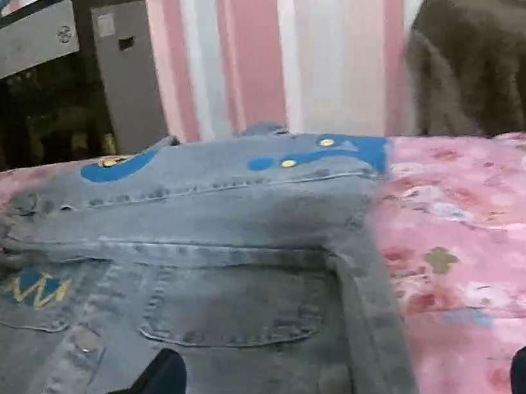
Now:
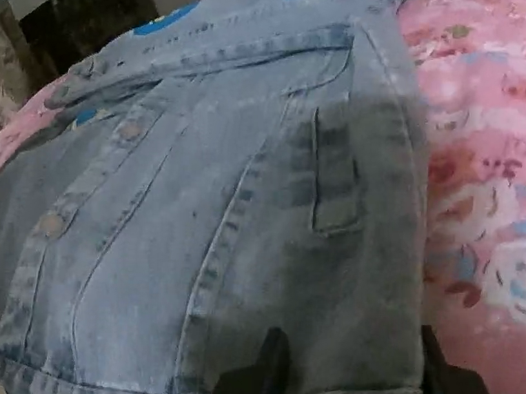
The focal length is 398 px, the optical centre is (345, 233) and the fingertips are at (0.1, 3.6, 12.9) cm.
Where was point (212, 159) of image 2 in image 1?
out of view
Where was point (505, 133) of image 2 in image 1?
out of view
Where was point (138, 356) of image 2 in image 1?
out of view
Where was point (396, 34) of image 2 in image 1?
[379, 270]
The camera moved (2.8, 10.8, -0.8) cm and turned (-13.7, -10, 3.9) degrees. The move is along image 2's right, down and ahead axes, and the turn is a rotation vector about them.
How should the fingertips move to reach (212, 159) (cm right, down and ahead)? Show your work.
Same point in image 1: out of view, so can't triangulate
Depth ~ 21.2 cm
Right of the camera ~ -7.5 cm
Down from the camera ~ -4.1 cm
From the fingertips = (right, down, depth) - fingertips = (-7.5, -4.1, 21.2) - (0.1, 3.6, 12.9) = (-7.6, -7.7, 8.3) cm
Between the fingers? no
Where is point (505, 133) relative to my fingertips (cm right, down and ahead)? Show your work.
Same point in image 1: out of view, so can't triangulate
Depth ~ 18.2 cm
Right of the camera ~ 7.9 cm
Down from the camera ~ -5.0 cm
From the fingertips = (right, down, depth) - fingertips = (7.9, -5.0, 18.2) - (0.1, 3.6, 12.9) = (7.8, -8.6, 5.3) cm
Between the fingers? no
